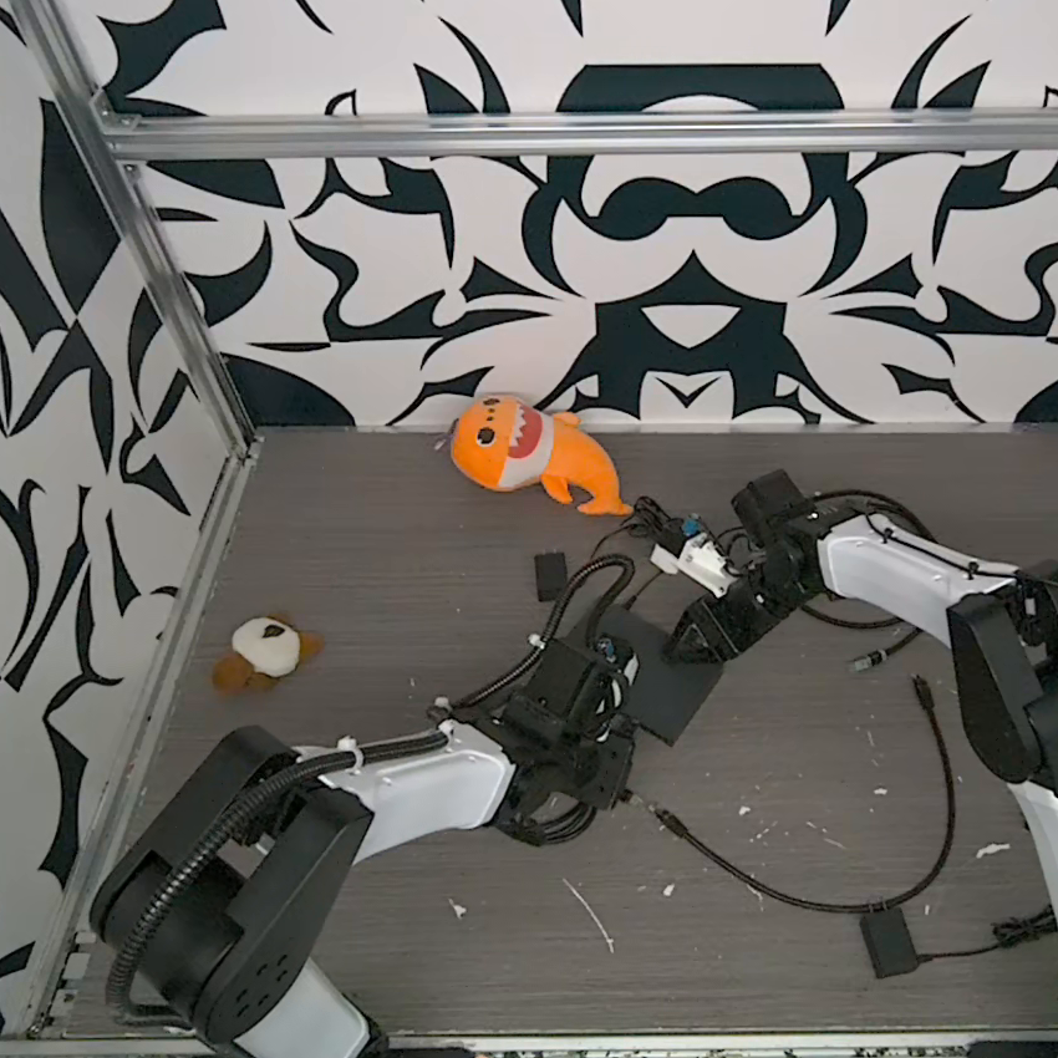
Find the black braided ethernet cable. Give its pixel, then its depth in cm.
(682, 834), 89.7 cm
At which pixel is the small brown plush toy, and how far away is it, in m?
(264, 646), 0.992 m
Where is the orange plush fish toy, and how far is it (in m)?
(504, 443), 1.109 m
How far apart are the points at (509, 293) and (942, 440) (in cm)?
60.7
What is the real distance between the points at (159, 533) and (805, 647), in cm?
76.9
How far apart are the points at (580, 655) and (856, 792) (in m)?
0.357
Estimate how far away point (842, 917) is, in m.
0.847
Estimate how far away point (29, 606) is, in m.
0.876
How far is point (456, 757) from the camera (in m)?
0.617
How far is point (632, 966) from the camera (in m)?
0.825
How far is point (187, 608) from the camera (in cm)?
112.4
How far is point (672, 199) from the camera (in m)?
1.032
